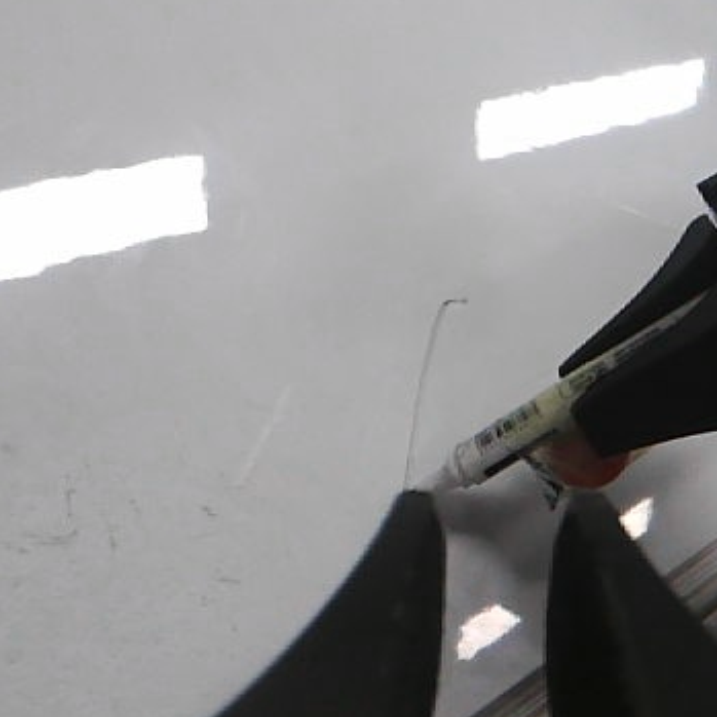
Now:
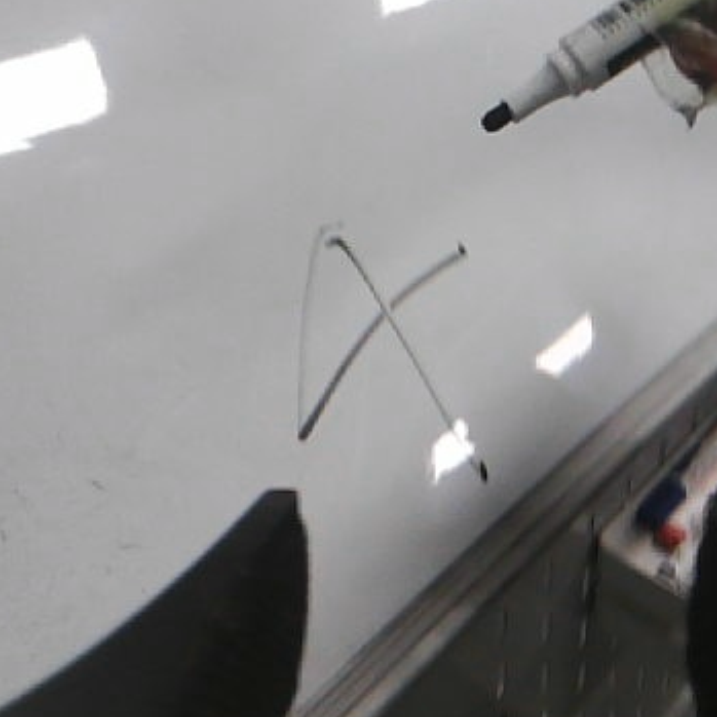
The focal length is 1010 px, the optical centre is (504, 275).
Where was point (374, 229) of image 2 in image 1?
[497, 311]
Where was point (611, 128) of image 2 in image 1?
out of view
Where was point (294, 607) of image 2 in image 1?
on the gripper
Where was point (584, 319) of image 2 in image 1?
hidden
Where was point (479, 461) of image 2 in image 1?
hidden
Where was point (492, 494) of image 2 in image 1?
hidden
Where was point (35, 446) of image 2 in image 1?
[157, 461]
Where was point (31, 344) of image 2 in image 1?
[169, 362]
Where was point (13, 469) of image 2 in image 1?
[132, 479]
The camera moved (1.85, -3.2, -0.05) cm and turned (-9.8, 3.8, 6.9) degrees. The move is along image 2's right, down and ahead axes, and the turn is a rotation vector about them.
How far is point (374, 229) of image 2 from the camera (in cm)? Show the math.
Match in image 1: (497, 311)
Lens distortion: small
Corrected for the turn = (497, 311) rotated by (9.8, -3.8, -6.9) degrees = (423, 142)
Parallax in y = 142 - 229 = -87 px
Pixels from centre = 142 - 275 = -133 px
Depth = (focal length · move down - pixels from centre · move ahead) / parallax = (1010 · (-3.2) - (-133) · (-0.05)) / (-87) = (-3232 - 6.65) / (-87) = -3238.65 / (-87) = 37.2 cm
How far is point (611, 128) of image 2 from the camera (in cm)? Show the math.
Match in image 1: out of view, so can't triangulate
Depth ≈ 47.6 cm
